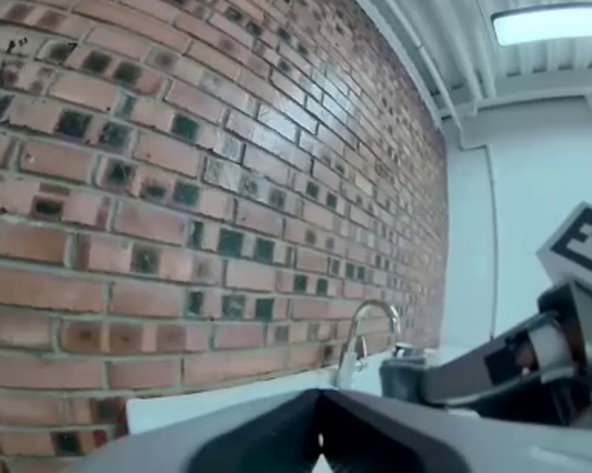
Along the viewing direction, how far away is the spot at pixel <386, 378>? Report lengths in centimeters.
about 15.5 centimeters
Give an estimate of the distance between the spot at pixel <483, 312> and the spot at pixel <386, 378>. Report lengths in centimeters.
about 169.8 centimeters
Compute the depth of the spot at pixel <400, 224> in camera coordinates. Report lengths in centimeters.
about 95.5 centimeters
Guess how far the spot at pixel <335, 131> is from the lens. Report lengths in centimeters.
about 68.0 centimeters
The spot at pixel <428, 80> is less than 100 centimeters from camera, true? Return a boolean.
false
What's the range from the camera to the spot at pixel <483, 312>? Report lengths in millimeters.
about 1263 millimeters
